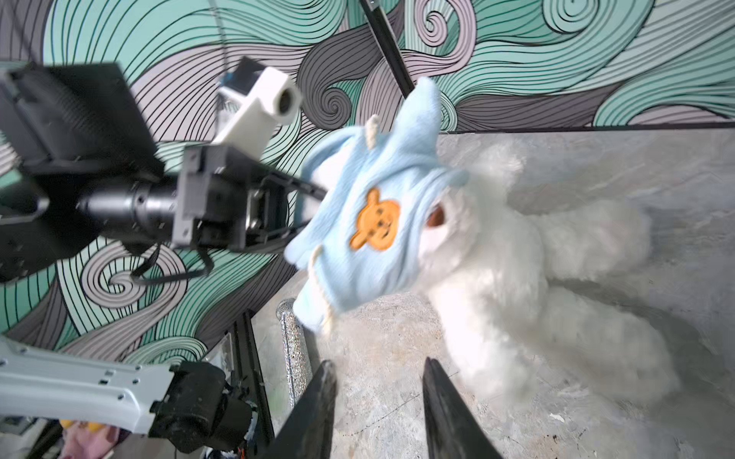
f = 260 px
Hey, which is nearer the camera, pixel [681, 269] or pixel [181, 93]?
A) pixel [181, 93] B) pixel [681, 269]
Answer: B
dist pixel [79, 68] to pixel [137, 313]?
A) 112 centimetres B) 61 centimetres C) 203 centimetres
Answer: B
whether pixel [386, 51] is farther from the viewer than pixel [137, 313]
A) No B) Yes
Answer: B
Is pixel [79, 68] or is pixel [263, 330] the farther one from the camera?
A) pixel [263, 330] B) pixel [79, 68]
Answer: A
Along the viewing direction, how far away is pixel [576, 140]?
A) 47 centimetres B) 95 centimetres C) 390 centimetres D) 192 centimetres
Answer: A
